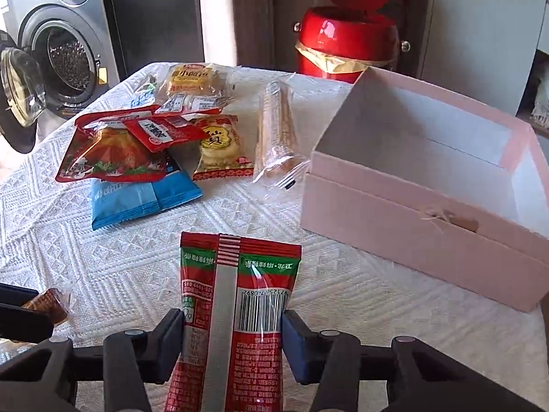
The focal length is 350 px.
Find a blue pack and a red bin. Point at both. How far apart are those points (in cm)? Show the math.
Blue pack: at (115, 202), depth ≈ 27.4 cm
Red bin: at (343, 38), depth ≈ 64.6 cm
Difference across the image ≈ 53.7 cm
Depth difference = 64.6 - 27.4 = 37.2 cm
Total distance = sqrt(difference across the image^2 + depth difference^2) = sqrt(53.7^2 + 37.2^2) = 65.3 cm
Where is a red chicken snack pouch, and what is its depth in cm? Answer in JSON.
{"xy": [235, 281], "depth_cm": 12.3}
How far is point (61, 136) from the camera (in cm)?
38.4
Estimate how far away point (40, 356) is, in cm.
7.8
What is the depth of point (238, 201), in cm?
28.2
